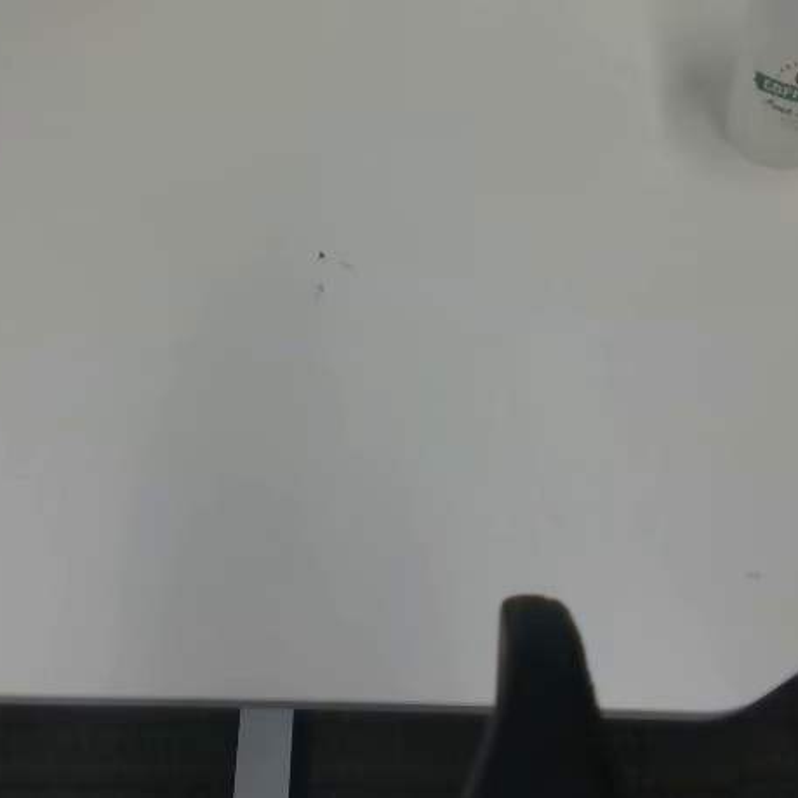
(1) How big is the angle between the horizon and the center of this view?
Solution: 62°
